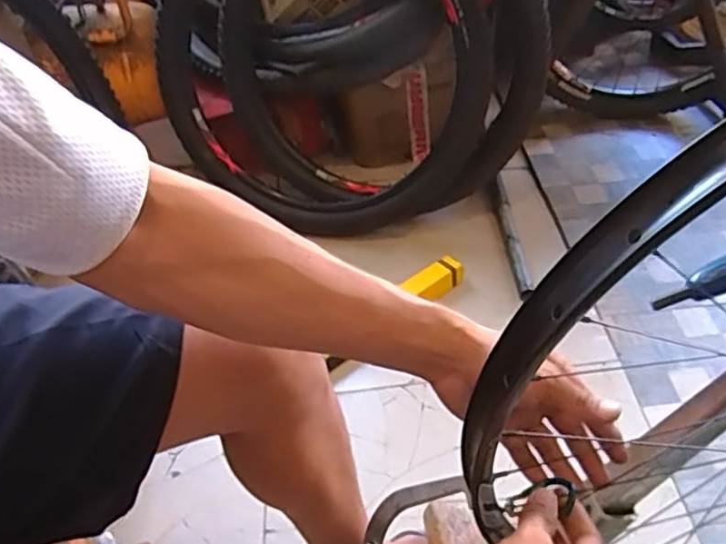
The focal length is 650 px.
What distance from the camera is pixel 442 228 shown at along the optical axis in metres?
1.360

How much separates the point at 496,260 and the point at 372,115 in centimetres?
43.5

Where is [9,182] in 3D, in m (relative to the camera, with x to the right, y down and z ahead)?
(-0.165, -0.042, 0.322)

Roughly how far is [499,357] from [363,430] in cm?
69.2

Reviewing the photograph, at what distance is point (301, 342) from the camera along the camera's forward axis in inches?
17.61

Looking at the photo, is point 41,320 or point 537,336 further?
point 41,320

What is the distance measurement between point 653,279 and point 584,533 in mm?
901

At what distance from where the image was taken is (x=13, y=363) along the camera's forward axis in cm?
49.3

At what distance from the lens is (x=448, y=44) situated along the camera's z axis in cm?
132.0

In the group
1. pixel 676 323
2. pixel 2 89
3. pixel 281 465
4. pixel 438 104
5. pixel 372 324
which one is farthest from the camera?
pixel 438 104

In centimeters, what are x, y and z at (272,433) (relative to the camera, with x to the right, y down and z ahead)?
(-8.2, 14.7, 60.3)

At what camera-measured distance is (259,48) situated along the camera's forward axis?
54.51 inches

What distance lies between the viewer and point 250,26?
54.05 inches

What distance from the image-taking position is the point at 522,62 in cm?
125.6

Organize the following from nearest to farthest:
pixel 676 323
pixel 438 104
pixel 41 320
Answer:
pixel 41 320
pixel 676 323
pixel 438 104

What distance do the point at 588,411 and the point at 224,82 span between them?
1183 millimetres

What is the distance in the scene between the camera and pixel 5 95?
12.07 inches

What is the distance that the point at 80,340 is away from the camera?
50.8 cm

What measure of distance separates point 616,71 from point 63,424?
5.708ft

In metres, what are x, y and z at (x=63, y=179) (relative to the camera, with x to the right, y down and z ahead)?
(-0.147, -0.046, 0.336)

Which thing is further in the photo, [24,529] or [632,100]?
[632,100]

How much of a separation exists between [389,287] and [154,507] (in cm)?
68.0

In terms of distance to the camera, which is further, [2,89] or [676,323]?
[676,323]
